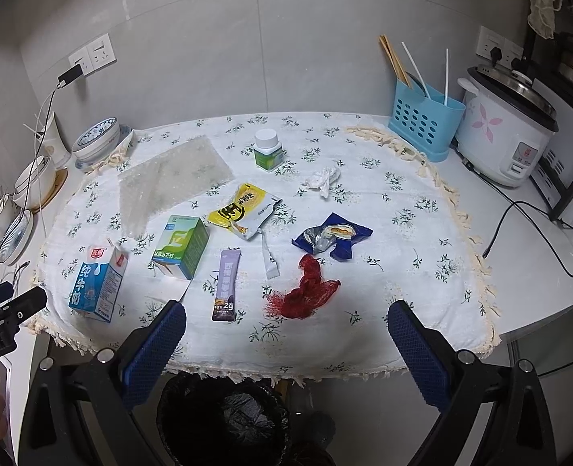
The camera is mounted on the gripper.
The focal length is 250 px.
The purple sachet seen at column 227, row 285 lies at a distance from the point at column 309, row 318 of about 11 centimeters.
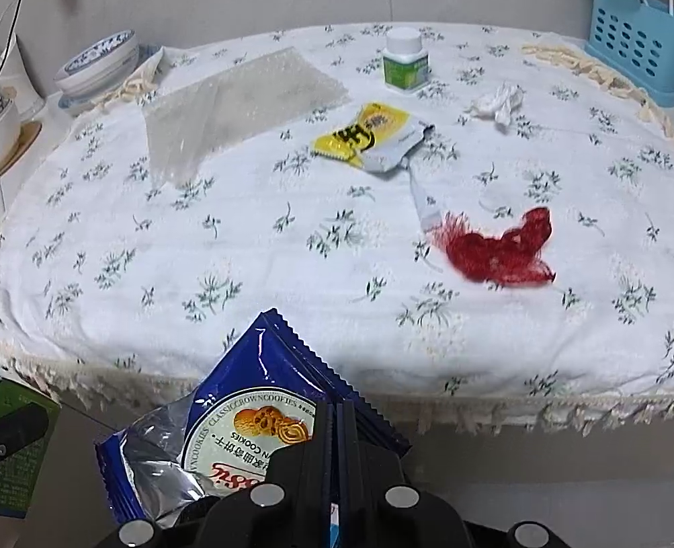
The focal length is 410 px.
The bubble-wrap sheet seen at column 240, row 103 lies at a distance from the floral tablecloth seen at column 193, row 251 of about 23 centimeters.
